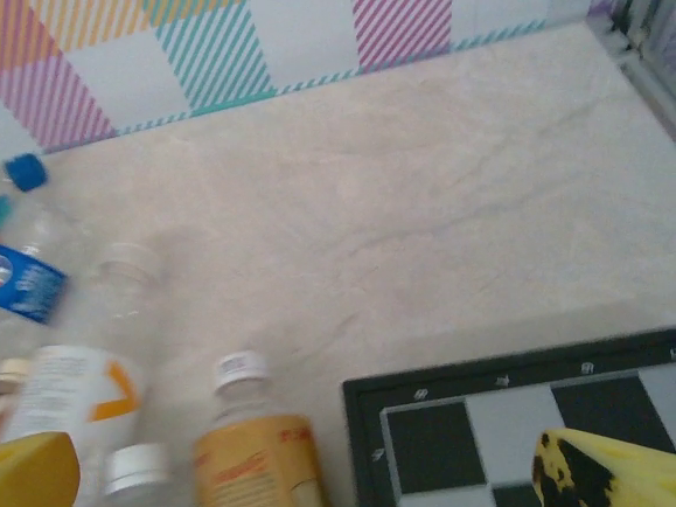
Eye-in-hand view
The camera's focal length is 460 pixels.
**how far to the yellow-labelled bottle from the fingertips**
Approximately 12.1 cm.

